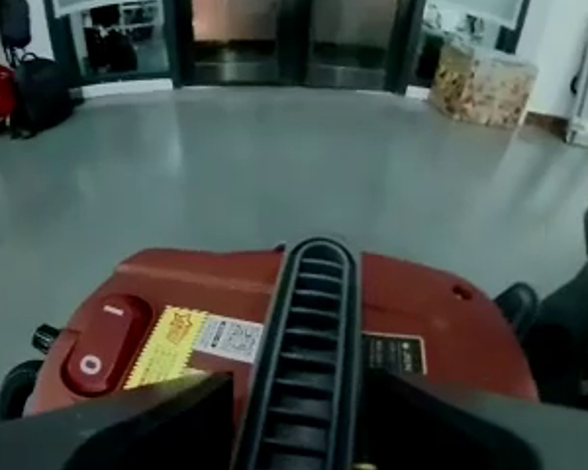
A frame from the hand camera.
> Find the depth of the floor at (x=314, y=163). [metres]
1.2 meters
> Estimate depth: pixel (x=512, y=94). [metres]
1.6 meters
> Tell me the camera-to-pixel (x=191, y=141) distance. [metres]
1.3 meters
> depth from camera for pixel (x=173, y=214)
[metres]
0.9 meters
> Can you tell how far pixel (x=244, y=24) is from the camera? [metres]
1.7 meters
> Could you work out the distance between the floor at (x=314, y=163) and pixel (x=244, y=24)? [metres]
1.3 meters
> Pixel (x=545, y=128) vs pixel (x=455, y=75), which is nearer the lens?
pixel (x=455, y=75)
